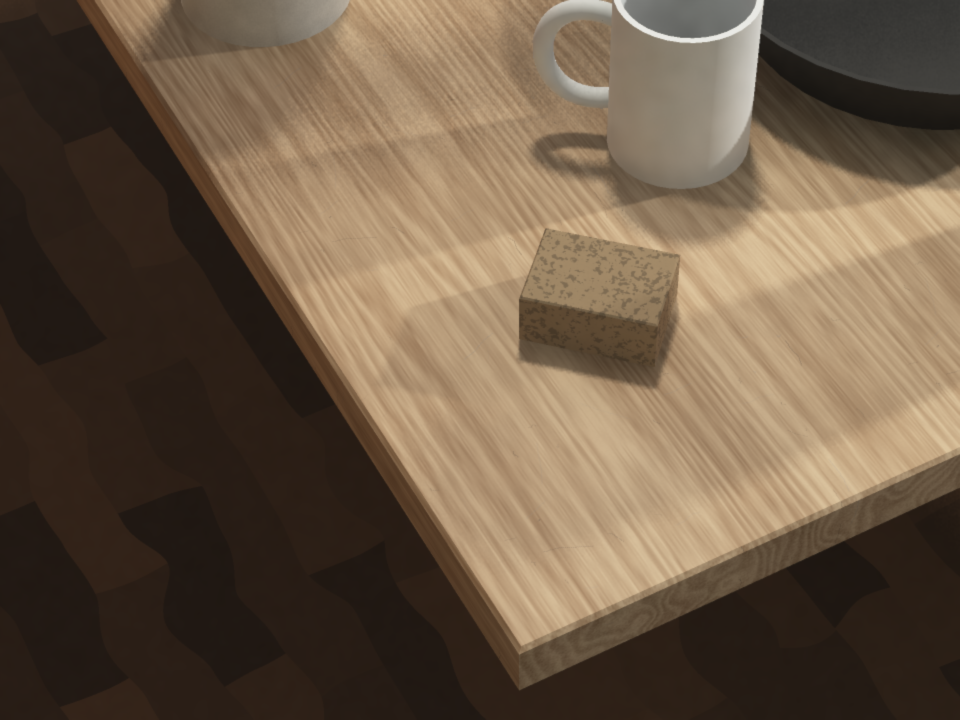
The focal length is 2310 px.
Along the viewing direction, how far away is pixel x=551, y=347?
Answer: 40.2 in
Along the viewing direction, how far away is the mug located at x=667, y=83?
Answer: 40.8 in
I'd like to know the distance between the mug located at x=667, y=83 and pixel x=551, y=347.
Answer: 5.1 in
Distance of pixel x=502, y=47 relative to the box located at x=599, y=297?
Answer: 7.9 in
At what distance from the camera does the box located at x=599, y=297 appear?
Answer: 39.4 in
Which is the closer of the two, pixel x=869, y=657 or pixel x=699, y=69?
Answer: Pixel x=699, y=69
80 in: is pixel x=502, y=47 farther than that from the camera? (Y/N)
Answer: N
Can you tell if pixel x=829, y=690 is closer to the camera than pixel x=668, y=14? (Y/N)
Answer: N
